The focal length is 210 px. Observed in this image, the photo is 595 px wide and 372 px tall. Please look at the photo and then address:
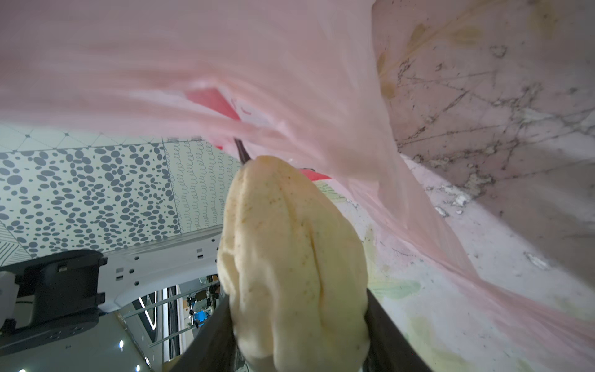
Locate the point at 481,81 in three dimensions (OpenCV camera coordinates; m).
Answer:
(0.147, -0.074, 0.164)

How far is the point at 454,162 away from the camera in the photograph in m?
0.189

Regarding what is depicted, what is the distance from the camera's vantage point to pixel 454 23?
6.83 inches

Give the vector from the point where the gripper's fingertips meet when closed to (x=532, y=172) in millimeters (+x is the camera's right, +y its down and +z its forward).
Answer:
(168, -57, 52)

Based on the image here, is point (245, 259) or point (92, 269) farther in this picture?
point (92, 269)

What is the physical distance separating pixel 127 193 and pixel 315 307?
666 millimetres

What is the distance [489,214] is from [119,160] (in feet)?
2.226

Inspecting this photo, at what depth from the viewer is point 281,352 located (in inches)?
2.54

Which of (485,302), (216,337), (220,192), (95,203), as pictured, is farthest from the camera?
(220,192)

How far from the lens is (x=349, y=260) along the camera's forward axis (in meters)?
0.075

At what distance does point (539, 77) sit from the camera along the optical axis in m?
0.138

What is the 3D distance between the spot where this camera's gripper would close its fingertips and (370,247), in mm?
230

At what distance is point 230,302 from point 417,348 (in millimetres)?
284

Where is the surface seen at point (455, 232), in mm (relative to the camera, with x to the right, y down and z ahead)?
(151, 44, 195)

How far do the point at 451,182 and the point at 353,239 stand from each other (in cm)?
16.7

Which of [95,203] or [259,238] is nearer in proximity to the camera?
[259,238]

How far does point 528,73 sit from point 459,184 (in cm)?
8.5

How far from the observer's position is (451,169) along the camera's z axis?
7.53 inches

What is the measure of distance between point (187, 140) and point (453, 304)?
60.3 centimetres

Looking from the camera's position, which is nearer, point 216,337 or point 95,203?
point 216,337

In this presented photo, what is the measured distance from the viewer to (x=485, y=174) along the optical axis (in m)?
0.170

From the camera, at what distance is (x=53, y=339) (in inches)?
10.23

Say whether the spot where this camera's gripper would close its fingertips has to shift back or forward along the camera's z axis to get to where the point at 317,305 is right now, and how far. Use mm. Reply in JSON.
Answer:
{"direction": "back", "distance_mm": 28}

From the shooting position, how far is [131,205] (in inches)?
22.74

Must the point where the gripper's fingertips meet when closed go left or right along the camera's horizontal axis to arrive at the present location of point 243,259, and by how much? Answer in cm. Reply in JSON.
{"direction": "left", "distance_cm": 1.8}

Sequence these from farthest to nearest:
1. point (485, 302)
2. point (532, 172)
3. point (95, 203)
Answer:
point (95, 203)
point (485, 302)
point (532, 172)

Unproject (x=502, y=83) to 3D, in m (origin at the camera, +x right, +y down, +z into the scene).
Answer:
(0.154, -0.068, 0.154)
